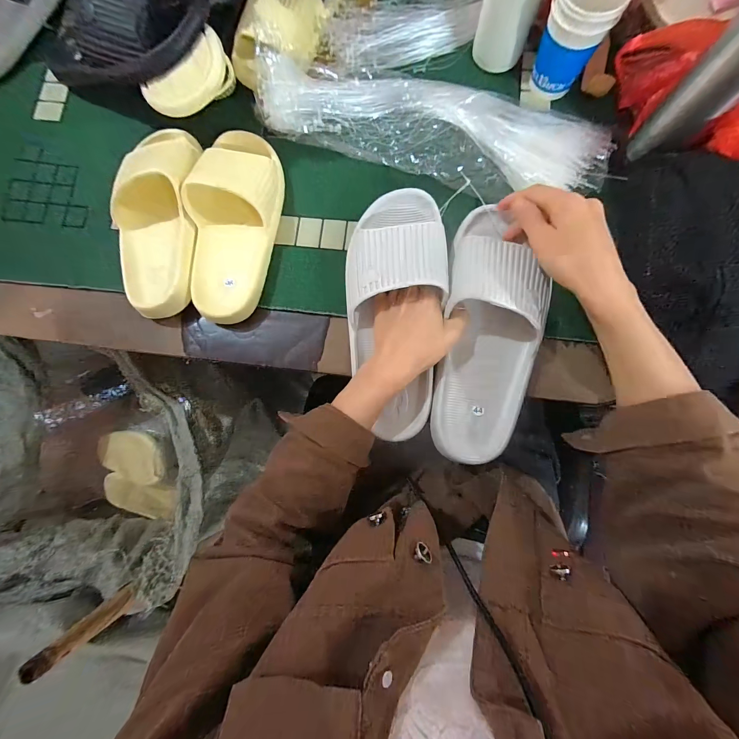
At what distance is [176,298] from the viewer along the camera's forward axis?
1.258 ft

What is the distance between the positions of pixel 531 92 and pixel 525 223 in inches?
10.04

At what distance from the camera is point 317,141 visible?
1.330 feet

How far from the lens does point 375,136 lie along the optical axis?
1.334ft

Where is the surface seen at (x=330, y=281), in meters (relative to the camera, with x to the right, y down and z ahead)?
(-0.047, -0.106, 0.388)

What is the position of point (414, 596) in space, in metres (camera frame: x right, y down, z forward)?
(0.032, 0.164, 0.232)

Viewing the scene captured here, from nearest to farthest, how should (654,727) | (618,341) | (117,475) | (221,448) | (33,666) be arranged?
1. (654,727)
2. (618,341)
3. (33,666)
4. (221,448)
5. (117,475)

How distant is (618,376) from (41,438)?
42.23 inches

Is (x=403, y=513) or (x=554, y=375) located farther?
(x=554, y=375)

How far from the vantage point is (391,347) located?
12.83 inches

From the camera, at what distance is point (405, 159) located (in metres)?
0.408

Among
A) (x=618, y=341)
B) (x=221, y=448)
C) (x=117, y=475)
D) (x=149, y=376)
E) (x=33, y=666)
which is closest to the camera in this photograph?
(x=618, y=341)

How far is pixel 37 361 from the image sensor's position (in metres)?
0.669

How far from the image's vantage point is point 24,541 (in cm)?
55.9

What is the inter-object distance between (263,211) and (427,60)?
31.1 centimetres

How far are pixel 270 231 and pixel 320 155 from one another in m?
0.130

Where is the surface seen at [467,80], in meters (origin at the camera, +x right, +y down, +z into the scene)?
(0.131, -0.384, 0.427)

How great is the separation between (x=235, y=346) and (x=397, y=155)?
1.032 ft

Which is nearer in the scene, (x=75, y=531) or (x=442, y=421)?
(x=442, y=421)

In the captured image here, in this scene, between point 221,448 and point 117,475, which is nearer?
point 221,448

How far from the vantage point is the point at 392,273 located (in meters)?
0.324

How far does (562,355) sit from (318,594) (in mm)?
345

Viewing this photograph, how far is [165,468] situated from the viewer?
2.048 ft
